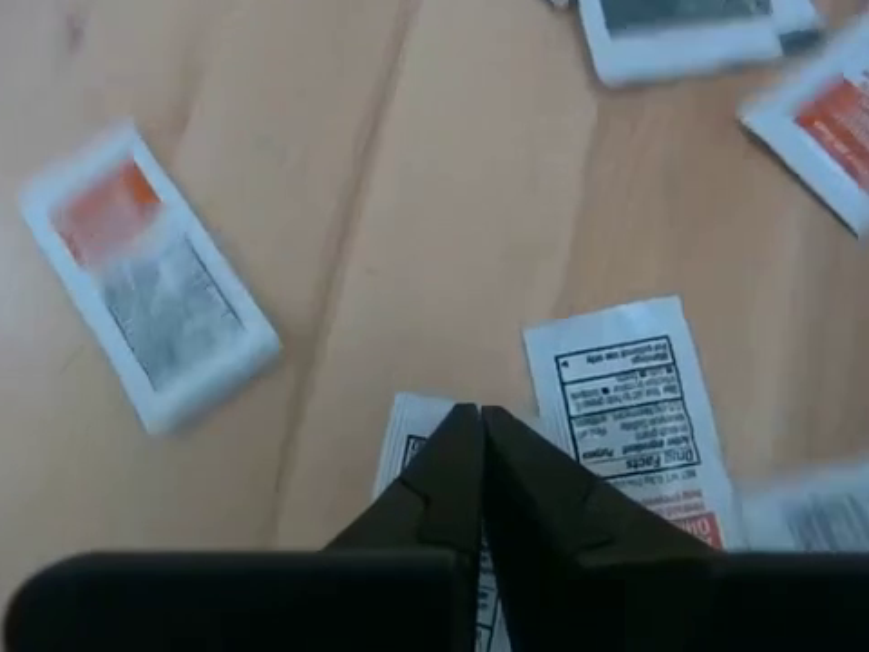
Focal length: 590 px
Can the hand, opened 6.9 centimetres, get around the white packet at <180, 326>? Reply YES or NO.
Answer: YES
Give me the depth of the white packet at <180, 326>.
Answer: roughly 10.7 centimetres
